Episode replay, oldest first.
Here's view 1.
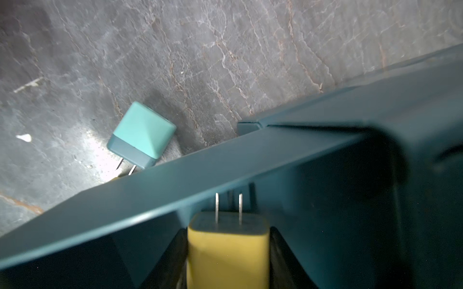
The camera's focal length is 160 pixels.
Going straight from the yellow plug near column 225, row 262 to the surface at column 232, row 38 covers 18.1 cm.
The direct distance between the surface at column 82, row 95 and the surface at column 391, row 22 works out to 35.5 cm.
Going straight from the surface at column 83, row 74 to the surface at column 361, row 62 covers 30.3 cm.
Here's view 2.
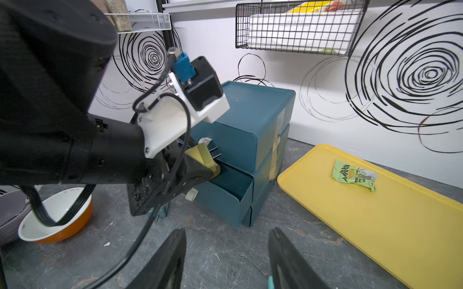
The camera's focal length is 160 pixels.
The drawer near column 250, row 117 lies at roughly 27.0 cm from the camera.
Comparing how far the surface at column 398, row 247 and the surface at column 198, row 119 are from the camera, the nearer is the surface at column 198, row 119.
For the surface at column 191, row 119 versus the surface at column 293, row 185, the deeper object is the surface at column 293, row 185.
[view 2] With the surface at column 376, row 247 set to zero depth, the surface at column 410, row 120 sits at 12.7 cm.
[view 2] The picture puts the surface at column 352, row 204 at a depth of 38.4 cm.
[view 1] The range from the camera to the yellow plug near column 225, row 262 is 8.0 cm.
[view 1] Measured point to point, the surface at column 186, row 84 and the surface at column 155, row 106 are 3.7 cm apart.
